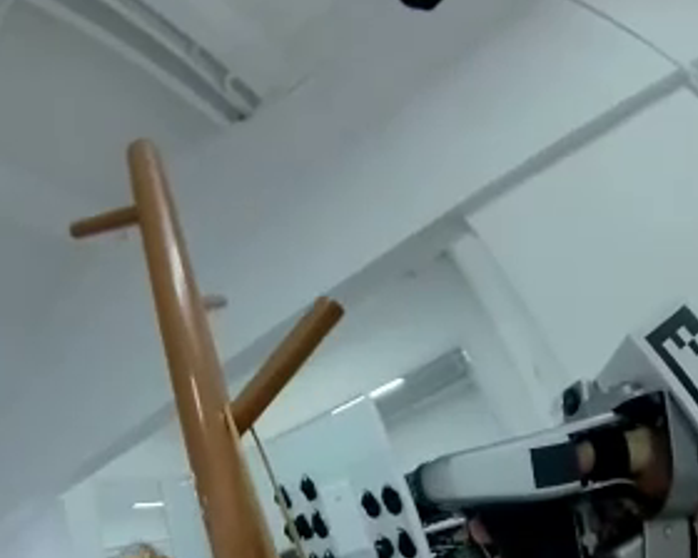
> closest to cam between the rack near (185,364) and the spot at (110,409)?
the rack near (185,364)
> Who's closer to the camera, the spot at (230,88) or the spot at (360,382)?
the spot at (230,88)
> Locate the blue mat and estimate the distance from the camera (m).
I don't see a blue mat.
